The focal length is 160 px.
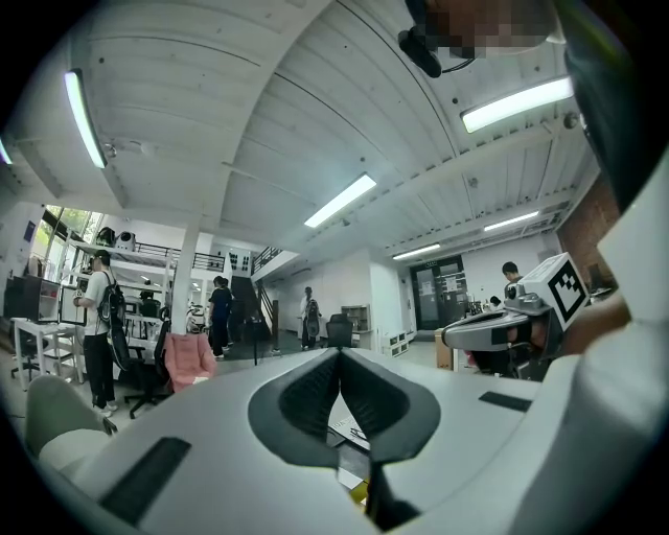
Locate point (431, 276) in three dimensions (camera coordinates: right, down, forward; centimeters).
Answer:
(320.5, 26.1, 499.5)

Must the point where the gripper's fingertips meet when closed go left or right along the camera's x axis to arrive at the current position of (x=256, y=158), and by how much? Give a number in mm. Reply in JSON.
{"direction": "left", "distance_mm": 949}

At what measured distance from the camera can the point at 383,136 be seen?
1.329 m

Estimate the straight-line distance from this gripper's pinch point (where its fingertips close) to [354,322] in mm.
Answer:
4041

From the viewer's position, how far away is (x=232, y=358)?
2.411 meters

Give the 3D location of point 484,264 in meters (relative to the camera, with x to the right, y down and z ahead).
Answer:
(4.368, -0.118, 3.735)

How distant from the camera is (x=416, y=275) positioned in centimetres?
534.6

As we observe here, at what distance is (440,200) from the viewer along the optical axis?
7.508ft

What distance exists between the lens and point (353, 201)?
2.398 meters

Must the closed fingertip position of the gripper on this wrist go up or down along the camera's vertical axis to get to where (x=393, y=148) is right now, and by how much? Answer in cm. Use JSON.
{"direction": "up", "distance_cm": 139.9}

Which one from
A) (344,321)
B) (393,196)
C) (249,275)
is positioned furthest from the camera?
(249,275)

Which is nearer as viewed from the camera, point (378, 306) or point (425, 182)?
point (425, 182)

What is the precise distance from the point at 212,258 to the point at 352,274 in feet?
22.054

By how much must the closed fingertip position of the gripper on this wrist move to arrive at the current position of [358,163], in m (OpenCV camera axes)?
(0.232, -1.319, 1.579)

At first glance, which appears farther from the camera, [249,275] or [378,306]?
[249,275]

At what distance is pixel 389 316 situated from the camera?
400.5cm

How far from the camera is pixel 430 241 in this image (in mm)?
3523

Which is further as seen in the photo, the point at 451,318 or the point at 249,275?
the point at 249,275

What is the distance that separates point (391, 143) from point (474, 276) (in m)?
4.657

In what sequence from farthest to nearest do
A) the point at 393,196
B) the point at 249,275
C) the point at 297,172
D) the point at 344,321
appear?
the point at 249,275 > the point at 344,321 > the point at 393,196 > the point at 297,172

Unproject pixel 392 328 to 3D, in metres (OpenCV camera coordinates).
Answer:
(1.463, 1.610, 3.982)

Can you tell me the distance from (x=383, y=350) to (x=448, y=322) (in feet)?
8.848

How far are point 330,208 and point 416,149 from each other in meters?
1.243

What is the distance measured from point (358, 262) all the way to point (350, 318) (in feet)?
4.797

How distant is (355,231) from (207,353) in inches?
132.61

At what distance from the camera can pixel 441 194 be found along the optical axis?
2158 mm

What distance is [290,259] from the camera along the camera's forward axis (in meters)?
4.320
